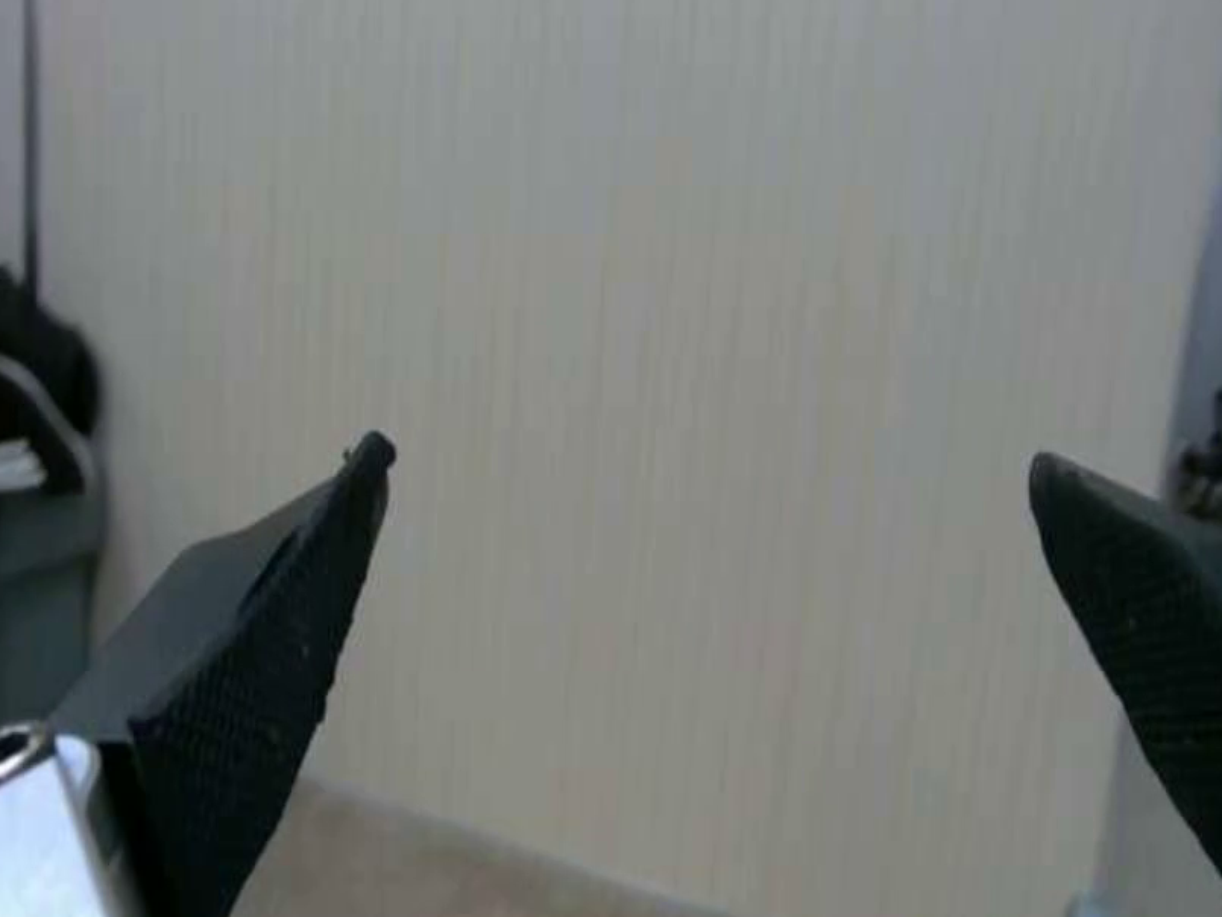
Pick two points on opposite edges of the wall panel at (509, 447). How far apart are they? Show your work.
True span ≈ 116.0 cm
Opposite edges: (111, 447), (1162, 447)
Apparent span = 1162 - 111 = 1051 px
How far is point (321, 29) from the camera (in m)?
0.801
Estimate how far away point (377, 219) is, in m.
0.811
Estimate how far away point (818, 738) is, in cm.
76.7
